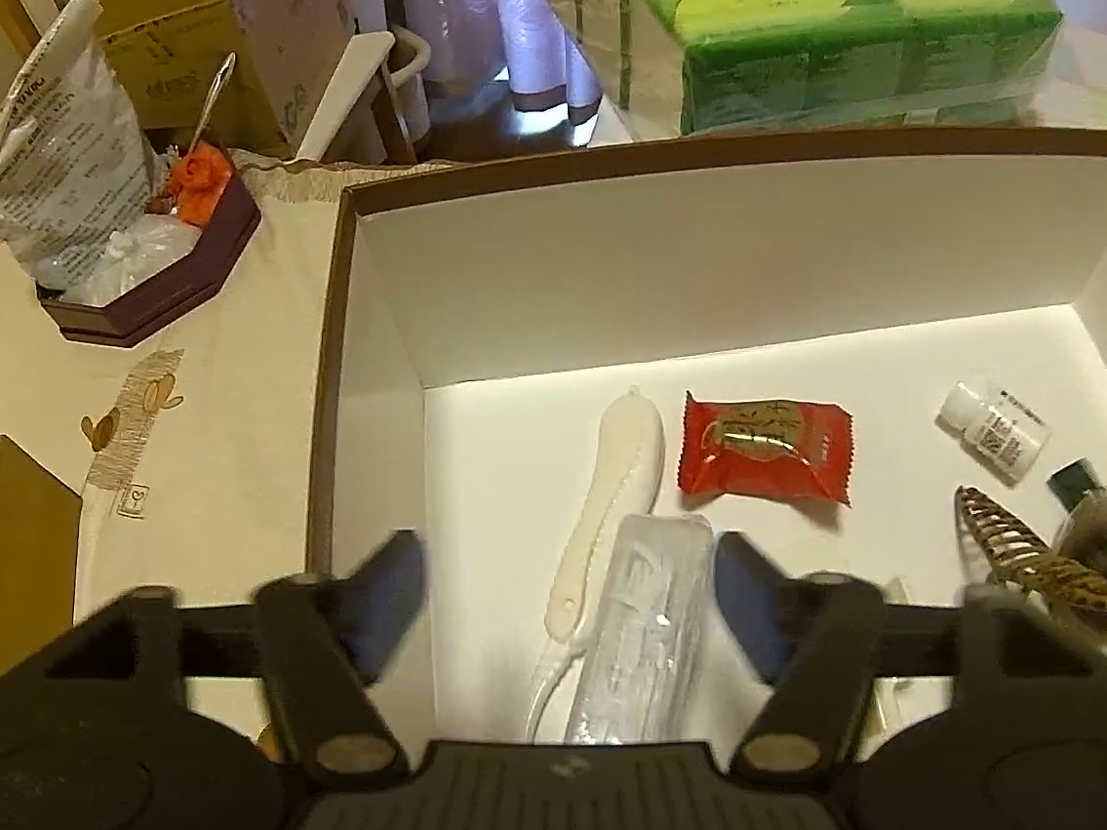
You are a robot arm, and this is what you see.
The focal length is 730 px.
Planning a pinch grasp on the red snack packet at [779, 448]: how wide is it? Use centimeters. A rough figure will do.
About 4 centimeters.
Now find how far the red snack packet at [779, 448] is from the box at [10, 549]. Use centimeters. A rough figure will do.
roughly 61 centimeters
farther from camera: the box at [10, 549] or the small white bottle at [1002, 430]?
The box sits farther back.
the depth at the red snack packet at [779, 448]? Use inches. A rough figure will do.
10 inches.
